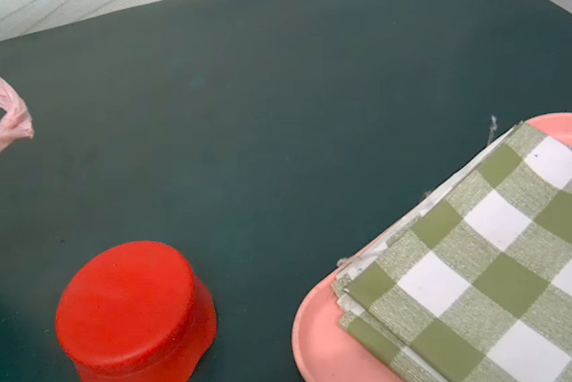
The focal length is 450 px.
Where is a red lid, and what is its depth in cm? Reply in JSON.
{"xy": [134, 314], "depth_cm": 20.2}
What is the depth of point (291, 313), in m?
0.231
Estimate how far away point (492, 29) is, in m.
0.366
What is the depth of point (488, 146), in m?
0.285
